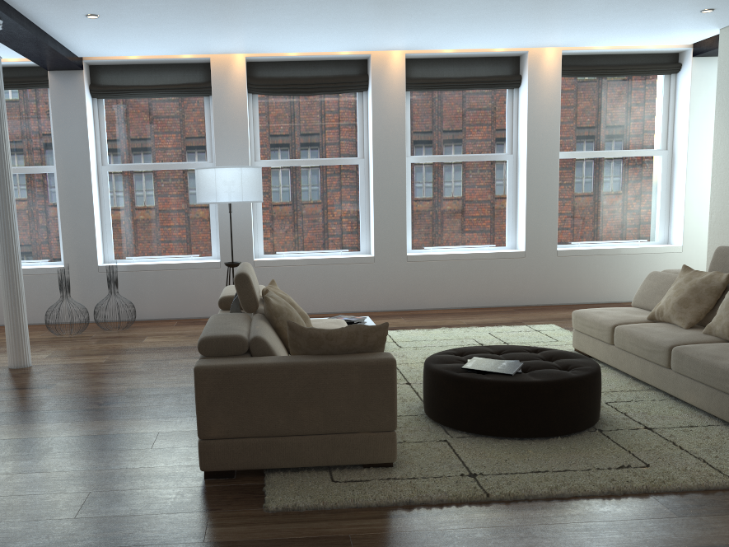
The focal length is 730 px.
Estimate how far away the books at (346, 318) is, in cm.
687.3
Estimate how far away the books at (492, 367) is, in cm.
427.7
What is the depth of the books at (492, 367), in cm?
430.0
